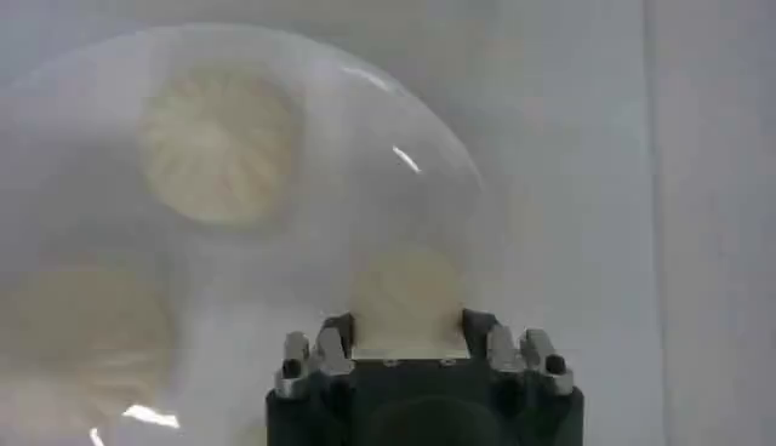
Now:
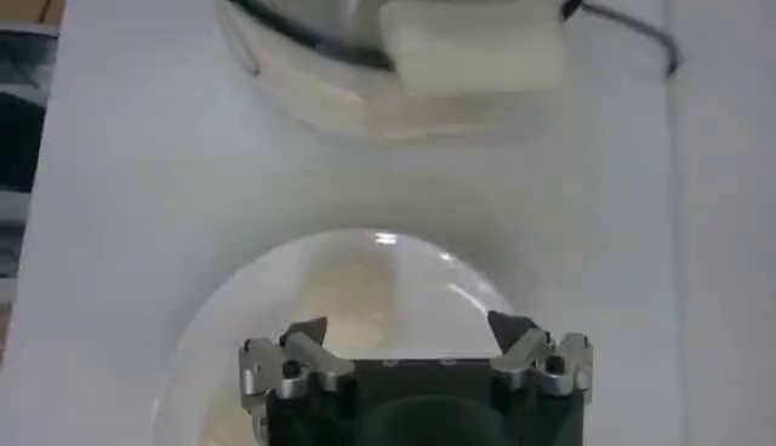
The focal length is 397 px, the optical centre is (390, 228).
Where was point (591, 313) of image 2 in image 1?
[559, 174]
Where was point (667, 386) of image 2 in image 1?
[644, 262]
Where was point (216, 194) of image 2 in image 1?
out of view
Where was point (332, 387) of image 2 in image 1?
moved
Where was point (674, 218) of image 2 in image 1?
[649, 68]
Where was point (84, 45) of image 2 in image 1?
out of view
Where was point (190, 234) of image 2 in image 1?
out of view
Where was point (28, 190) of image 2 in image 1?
out of view
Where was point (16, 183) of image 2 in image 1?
out of view
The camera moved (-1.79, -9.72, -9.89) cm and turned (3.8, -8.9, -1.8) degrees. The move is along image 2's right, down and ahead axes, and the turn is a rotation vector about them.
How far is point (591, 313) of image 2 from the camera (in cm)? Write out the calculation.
In image 1: (559, 174)
Lens distortion: small
Without the rotation = (559, 174) rotated by (-3.8, 8.9, 1.8) degrees = (638, 204)
Shift in y = 204 - 313 = -109 px
Pixels from centre = 204 - 228 = -24 px
Depth = (focal length * move down - pixels from centre * move ahead) / shift = (397 * (-9.72) - (-24) * (-9.89)) / (-109) = (-3858.84 - 237.36) / (-109) = -4096.2 / (-109) = 37.6 cm
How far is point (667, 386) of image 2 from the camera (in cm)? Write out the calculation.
In image 1: (644, 262)
Lens distortion: small
Without the rotation = (644, 262) rotated by (-3.8, 8.9, 1.8) degrees = (743, 305)
Shift in y = 305 - 386 = -81 px
Pixels from centre = 305 - 228 = 77 px
Depth = (focal length * move down - pixels from centre * move ahead) / shift = (397 * (-9.72) - 77 * (-9.89)) / (-81) = (-3858.84 - (-761.53)) / (-81) = -3097.31 / (-81) = 38.2 cm
